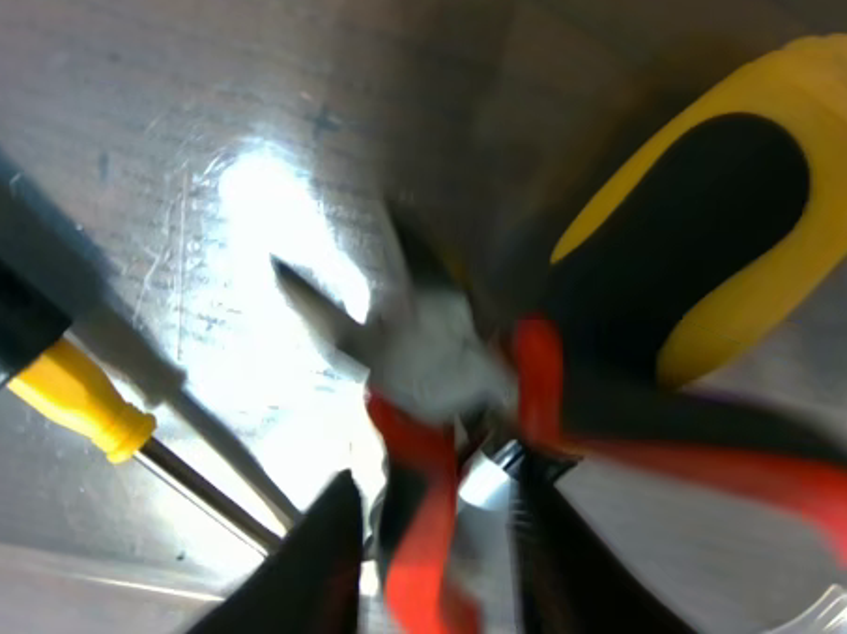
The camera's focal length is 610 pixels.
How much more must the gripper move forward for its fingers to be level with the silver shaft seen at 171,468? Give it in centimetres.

2.5

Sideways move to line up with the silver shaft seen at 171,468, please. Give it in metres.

left: 0.054

